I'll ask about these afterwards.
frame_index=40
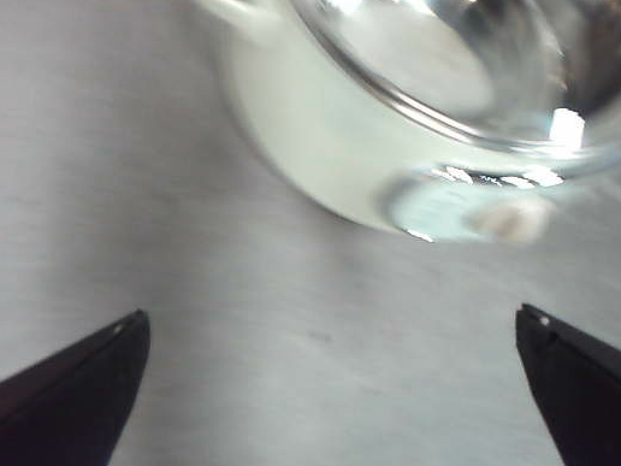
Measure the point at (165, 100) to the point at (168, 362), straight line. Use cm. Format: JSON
{"estimate_cm": 16.1}

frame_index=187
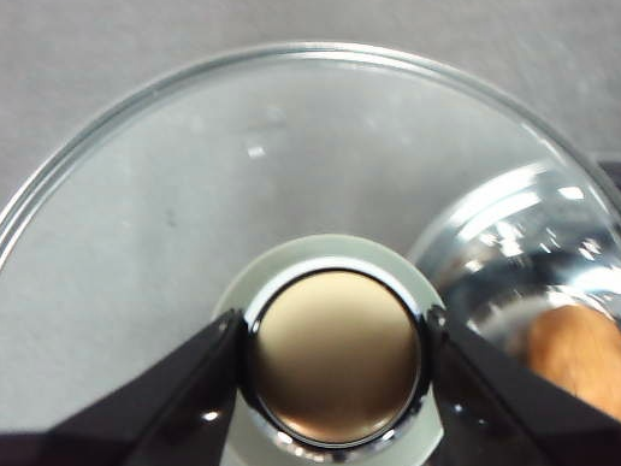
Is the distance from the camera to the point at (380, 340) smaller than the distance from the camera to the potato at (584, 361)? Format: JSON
{"estimate": true}

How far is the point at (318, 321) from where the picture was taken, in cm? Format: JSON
{"estimate_cm": 11.8}

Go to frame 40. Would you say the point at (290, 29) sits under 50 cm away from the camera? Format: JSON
{"estimate": true}

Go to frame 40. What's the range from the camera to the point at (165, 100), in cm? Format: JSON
{"estimate_cm": 34.8}

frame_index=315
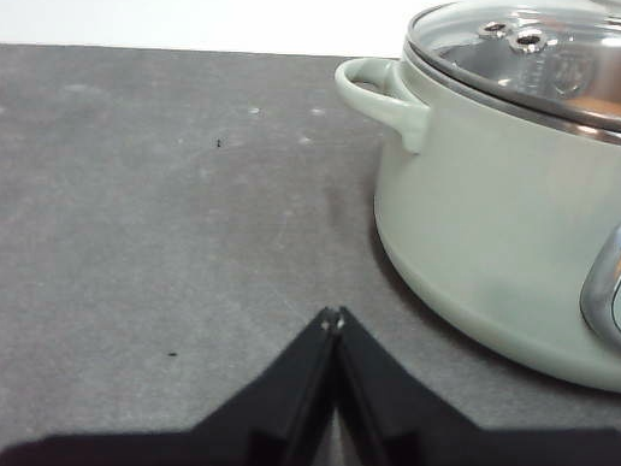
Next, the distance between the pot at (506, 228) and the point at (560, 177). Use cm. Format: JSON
{"estimate_cm": 3.3}

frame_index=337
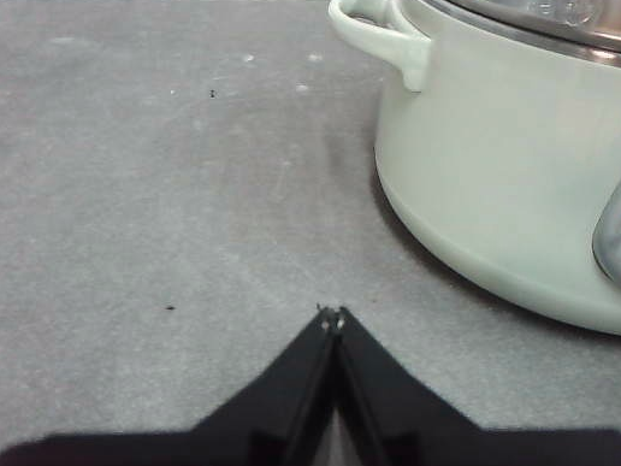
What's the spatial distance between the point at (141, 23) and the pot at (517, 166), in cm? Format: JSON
{"estimate_cm": 51.4}

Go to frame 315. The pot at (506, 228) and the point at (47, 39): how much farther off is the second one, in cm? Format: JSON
{"estimate_cm": 47.4}

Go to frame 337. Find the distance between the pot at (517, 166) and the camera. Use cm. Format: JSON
{"estimate_cm": 21.4}

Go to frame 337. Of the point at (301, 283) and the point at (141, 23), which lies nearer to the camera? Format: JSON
{"estimate": "point at (301, 283)"}

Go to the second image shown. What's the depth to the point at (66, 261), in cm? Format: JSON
{"estimate_cm": 43.7}

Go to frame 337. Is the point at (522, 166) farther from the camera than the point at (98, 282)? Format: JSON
{"estimate": false}

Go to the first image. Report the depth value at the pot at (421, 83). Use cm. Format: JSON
{"estimate_cm": 38.0}

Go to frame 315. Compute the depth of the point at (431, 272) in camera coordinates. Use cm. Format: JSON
{"estimate_cm": 27.6}

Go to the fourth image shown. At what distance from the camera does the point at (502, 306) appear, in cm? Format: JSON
{"estimate_cm": 27.6}

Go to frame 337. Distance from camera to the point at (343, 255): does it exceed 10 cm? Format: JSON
{"estimate": true}

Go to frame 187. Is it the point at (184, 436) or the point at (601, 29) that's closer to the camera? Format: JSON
{"estimate": "point at (184, 436)"}

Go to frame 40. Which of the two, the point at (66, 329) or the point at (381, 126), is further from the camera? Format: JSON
{"estimate": "point at (66, 329)"}

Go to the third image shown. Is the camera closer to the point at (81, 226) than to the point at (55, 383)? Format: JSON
{"estimate": false}

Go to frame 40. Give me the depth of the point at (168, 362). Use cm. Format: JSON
{"estimate_cm": 30.4}

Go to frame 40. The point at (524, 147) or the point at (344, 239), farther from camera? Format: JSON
{"estimate": "point at (344, 239)"}

